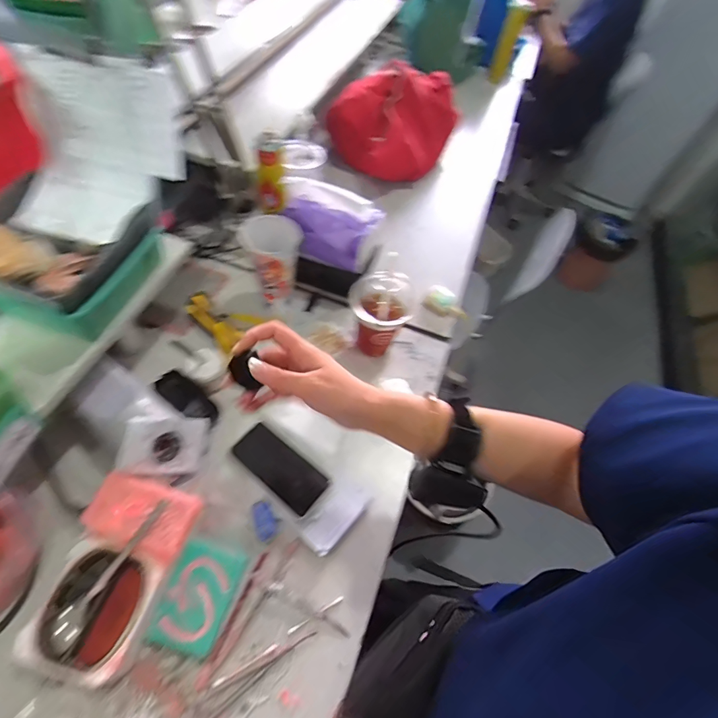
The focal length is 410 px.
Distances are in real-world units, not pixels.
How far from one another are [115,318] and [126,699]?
0.436 metres

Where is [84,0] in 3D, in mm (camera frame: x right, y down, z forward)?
(-618, -806, 917)

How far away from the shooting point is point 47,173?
0.506m

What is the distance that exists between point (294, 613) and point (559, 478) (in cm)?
34.7

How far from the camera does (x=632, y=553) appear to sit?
8.80 inches

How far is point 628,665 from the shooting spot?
22.0cm

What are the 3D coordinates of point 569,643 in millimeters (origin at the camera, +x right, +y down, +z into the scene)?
(122, 164, 236)

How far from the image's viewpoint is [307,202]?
0.683 m

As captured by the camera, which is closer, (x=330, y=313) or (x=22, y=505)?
(x=22, y=505)

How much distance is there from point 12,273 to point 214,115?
36.1 centimetres

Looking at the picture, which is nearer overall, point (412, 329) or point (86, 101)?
point (86, 101)

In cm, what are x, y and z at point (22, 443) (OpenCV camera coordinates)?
(-34.6, 8.7, 41.8)

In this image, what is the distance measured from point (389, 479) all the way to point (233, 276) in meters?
0.476

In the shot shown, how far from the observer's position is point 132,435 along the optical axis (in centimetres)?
48.7

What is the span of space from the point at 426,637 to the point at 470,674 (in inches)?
4.81

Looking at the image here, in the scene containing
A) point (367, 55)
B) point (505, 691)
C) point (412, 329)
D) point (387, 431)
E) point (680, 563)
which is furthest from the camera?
point (367, 55)

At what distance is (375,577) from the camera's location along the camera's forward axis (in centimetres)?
53.4

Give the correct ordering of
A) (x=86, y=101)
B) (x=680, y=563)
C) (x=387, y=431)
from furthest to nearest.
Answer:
(x=86, y=101) → (x=387, y=431) → (x=680, y=563)

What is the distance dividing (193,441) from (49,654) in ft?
0.808

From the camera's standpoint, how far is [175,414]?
543 mm

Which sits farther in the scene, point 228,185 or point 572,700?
point 228,185

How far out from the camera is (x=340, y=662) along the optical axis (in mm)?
480

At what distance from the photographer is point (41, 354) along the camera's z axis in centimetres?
61.4
